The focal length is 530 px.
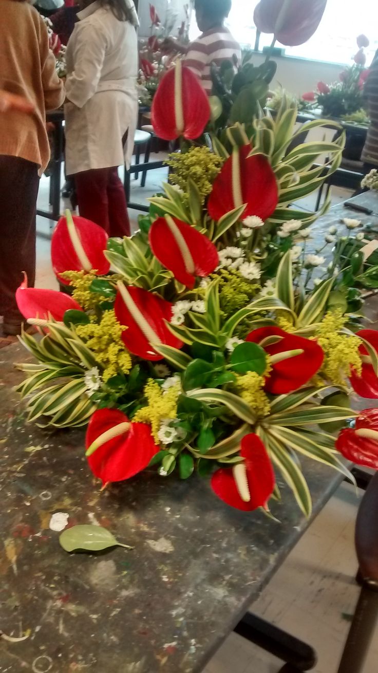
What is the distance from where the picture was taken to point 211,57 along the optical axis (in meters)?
1.90

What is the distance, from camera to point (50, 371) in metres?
0.75

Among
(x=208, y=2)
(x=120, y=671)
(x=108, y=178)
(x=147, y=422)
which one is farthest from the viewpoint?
(x=108, y=178)

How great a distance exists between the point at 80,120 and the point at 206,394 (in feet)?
7.32

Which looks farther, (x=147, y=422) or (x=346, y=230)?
(x=346, y=230)

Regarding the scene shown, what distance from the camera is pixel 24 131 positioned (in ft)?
6.06

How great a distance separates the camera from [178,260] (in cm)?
66

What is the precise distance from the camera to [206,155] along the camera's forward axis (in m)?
0.72

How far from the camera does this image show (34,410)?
0.74 meters

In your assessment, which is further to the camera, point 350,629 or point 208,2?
point 208,2

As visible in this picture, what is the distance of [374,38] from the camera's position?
5.10 meters

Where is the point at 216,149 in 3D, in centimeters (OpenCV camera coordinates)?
(4, -27, 75)

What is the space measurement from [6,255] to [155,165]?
2261 mm

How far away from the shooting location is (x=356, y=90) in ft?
13.0

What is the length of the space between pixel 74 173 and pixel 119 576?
2.34m

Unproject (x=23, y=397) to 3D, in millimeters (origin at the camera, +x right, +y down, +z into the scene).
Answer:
(-244, 90, 775)

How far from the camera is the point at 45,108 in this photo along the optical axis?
2027 millimetres

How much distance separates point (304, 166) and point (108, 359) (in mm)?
399

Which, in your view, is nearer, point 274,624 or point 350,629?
point 350,629

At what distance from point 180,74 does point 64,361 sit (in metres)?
0.42

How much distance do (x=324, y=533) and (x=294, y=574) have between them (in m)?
0.20

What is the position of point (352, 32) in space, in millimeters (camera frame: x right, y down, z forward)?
(1614, -2998, 5188)

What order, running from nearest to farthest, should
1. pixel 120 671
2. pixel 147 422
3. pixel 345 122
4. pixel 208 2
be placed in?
1. pixel 120 671
2. pixel 147 422
3. pixel 208 2
4. pixel 345 122
